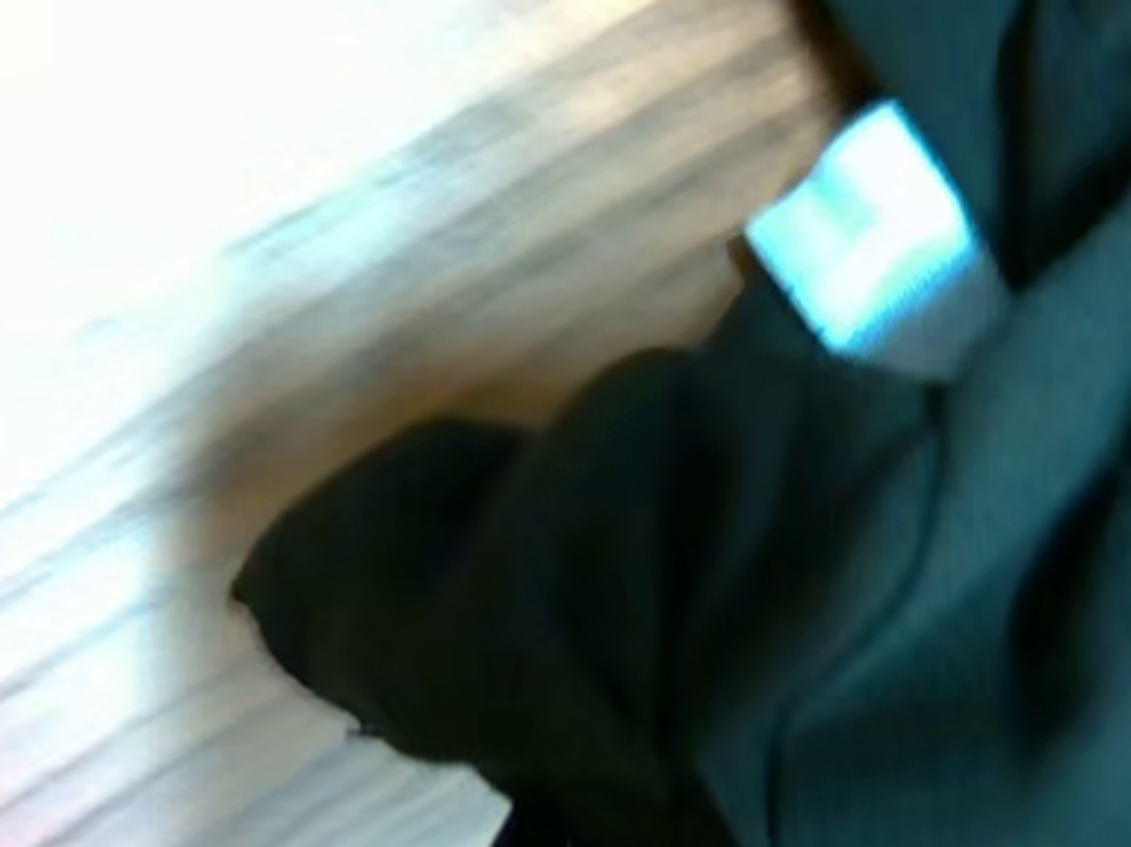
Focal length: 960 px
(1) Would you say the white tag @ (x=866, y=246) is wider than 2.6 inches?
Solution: No
